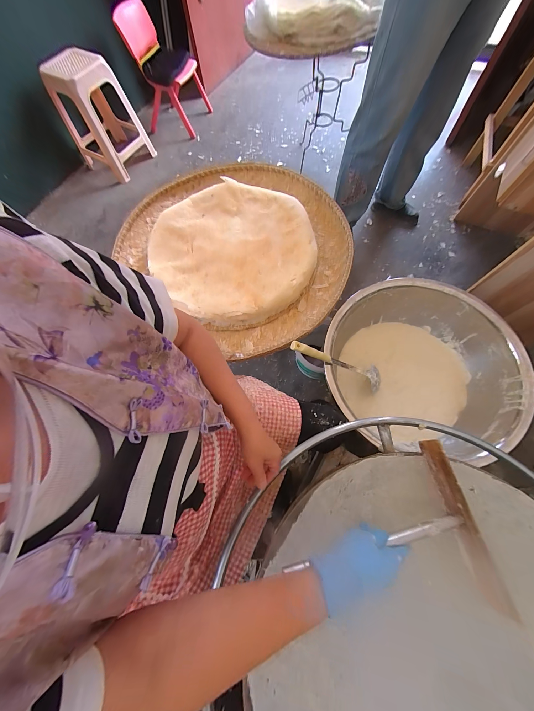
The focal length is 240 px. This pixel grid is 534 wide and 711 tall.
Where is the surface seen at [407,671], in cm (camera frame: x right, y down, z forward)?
(19.5, 44.1, 33.9)

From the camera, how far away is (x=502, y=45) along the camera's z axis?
131.1cm

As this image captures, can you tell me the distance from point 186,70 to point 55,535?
2.258 metres

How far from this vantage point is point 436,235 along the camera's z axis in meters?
1.337

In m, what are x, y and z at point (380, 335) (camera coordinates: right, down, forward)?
(0.418, -0.074, 0.893)

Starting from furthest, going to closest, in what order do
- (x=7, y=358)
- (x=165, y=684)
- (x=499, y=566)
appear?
(x=499, y=566), (x=165, y=684), (x=7, y=358)

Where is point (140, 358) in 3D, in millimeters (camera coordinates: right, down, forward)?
(-136, 4, 260)

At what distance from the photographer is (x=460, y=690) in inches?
12.94

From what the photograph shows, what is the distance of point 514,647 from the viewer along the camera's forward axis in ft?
1.168

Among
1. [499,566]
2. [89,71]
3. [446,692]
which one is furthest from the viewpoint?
[89,71]

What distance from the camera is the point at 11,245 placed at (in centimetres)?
17.2

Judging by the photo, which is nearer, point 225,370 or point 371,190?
point 225,370

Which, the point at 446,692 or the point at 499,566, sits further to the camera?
the point at 499,566

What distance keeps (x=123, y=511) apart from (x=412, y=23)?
4.111ft

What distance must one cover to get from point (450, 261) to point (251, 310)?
1.229 meters

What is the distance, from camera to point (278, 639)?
27.3 centimetres

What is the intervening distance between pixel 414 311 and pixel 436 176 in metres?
1.209

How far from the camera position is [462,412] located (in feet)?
2.537

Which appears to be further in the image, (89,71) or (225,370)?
(89,71)

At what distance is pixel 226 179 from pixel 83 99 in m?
1.221

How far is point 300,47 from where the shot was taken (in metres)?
0.912

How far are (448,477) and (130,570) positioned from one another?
1.502 ft

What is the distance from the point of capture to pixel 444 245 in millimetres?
1318
